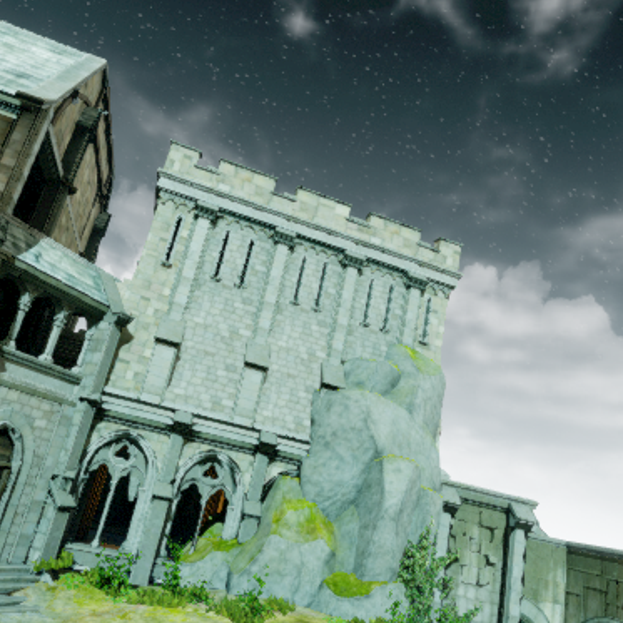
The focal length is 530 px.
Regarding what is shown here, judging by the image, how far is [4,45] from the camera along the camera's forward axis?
2130 centimetres

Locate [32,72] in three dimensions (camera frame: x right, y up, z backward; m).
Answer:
(-10.43, 8.87, -20.26)

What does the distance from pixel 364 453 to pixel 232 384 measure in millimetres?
5575

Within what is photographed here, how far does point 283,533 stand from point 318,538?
1.19 meters

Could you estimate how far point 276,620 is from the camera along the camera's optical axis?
14.8 m

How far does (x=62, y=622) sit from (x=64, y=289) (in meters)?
9.83

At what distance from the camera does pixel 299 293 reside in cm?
2256

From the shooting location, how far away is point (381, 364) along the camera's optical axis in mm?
21459

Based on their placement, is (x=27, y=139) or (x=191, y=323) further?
(x=191, y=323)

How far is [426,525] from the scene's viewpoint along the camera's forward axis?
733 inches

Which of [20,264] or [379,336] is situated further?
[379,336]

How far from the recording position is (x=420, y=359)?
74.6ft

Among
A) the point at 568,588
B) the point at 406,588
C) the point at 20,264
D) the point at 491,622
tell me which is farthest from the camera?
the point at 568,588

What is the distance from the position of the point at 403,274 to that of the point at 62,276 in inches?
554

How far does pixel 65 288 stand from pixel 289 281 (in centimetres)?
874

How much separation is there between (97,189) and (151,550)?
20994 mm

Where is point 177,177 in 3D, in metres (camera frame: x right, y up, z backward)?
(-5.44, 5.37, -21.92)

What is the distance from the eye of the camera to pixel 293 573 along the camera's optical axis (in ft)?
56.2

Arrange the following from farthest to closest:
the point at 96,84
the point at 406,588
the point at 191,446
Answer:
the point at 96,84 → the point at 191,446 → the point at 406,588

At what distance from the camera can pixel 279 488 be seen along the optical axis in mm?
19280

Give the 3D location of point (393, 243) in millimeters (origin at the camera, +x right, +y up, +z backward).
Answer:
(3714, 3044, -24472)

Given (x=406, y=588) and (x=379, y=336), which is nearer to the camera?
(x=406, y=588)

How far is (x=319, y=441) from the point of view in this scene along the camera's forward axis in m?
20.0
